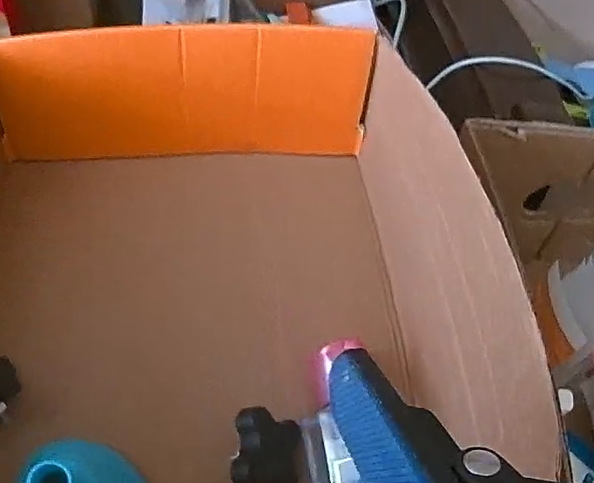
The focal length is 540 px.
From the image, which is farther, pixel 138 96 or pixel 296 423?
pixel 138 96

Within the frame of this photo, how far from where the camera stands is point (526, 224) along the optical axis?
391mm

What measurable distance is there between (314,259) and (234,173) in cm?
7.6

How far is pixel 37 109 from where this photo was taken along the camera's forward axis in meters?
0.284

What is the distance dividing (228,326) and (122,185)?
0.114 metres

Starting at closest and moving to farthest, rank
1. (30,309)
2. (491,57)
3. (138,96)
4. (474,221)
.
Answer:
(474,221), (30,309), (138,96), (491,57)

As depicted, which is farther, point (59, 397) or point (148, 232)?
point (148, 232)

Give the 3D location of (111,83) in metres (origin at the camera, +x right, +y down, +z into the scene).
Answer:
(-0.103, -0.090, 0.283)

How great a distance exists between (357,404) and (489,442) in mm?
131

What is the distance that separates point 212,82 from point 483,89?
0.297 meters

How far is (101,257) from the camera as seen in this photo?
28.2cm

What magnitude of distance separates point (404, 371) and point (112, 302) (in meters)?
0.157

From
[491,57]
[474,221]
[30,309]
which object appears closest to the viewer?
[474,221]

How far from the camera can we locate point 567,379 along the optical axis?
31.9 cm

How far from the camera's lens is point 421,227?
10.84 inches

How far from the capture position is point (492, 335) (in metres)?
0.214

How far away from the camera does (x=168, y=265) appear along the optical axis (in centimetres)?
28.6

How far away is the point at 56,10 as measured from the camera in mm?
639

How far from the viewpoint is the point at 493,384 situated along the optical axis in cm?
20.8

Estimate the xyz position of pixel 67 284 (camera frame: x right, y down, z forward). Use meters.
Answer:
(-0.122, 0.024, 0.269)

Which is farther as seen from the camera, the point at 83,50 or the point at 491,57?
the point at 491,57

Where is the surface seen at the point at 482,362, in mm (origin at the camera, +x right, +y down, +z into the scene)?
(82, 51, 218)

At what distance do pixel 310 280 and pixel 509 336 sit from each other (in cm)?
12.2
